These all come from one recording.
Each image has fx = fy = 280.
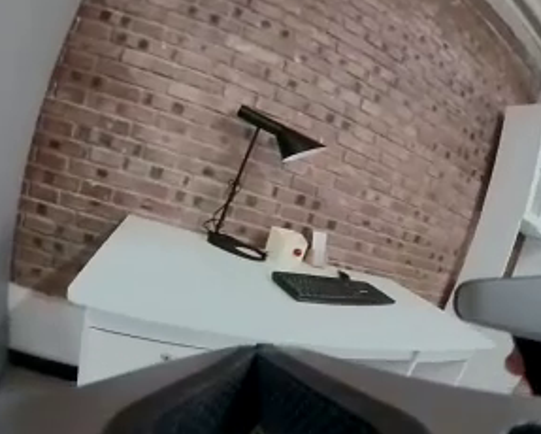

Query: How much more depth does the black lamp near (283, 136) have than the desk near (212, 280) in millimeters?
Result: approx. 239 mm
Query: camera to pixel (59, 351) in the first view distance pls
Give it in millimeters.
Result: approx. 835 mm
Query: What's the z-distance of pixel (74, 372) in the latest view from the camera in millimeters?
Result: approx. 864 mm
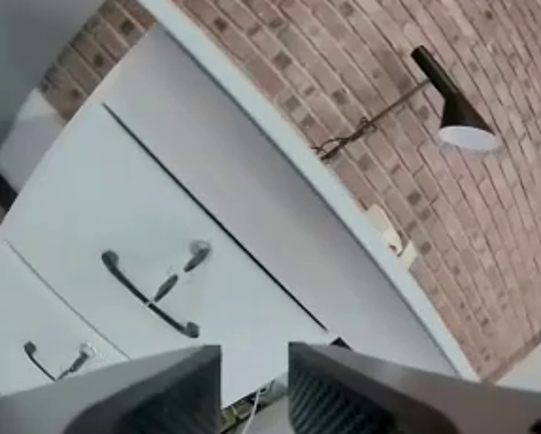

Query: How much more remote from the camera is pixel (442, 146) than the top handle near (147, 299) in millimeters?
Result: approx. 497 mm
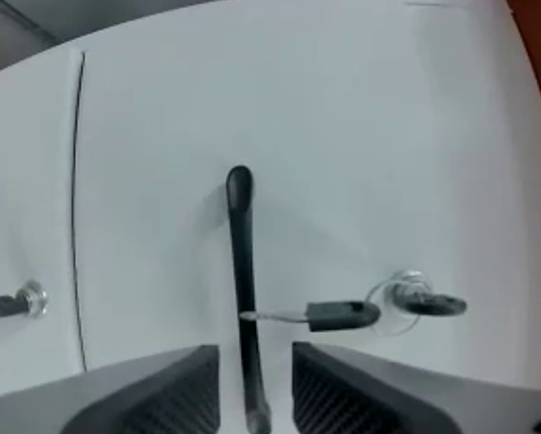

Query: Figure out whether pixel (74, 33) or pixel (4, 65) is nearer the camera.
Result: pixel (4, 65)
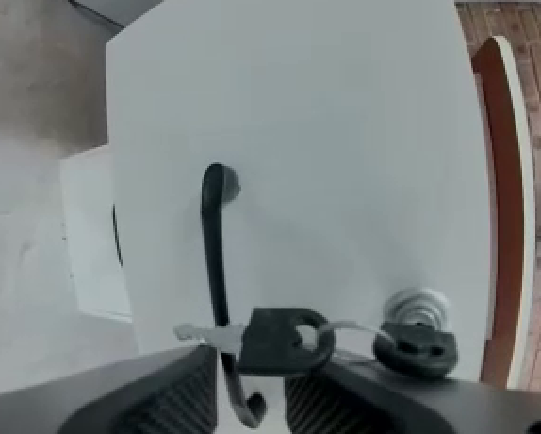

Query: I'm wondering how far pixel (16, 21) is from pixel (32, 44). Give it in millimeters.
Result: approx. 59 mm
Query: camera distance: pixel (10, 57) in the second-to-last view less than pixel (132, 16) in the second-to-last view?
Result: yes
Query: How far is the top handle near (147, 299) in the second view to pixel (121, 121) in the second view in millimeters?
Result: approx. 168 mm
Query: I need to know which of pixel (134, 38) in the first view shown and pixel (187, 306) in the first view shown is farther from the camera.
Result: pixel (134, 38) in the first view shown
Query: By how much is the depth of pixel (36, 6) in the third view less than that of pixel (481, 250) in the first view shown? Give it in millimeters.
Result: 961 mm
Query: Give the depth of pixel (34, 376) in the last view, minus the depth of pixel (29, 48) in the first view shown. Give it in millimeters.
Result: -75 mm
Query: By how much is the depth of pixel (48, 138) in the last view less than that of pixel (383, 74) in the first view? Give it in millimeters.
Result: 621 mm
